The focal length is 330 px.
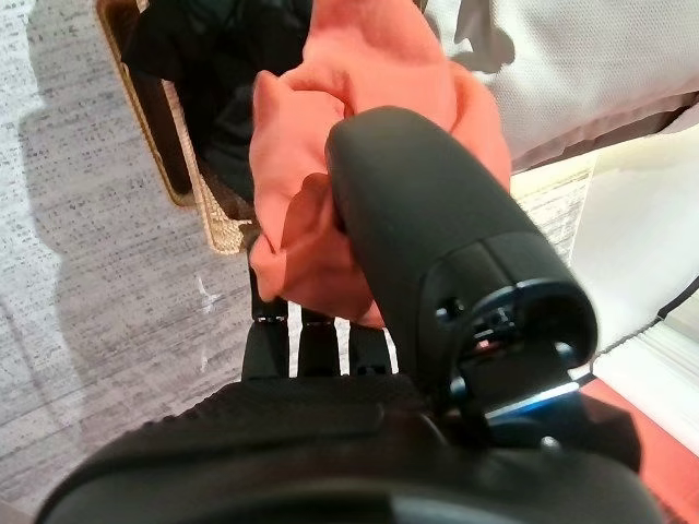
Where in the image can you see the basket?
[180,165]

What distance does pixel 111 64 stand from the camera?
1.952 ft

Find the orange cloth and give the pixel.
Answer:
[371,88]

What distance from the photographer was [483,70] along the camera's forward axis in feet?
1.54

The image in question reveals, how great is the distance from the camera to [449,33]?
1.561ft
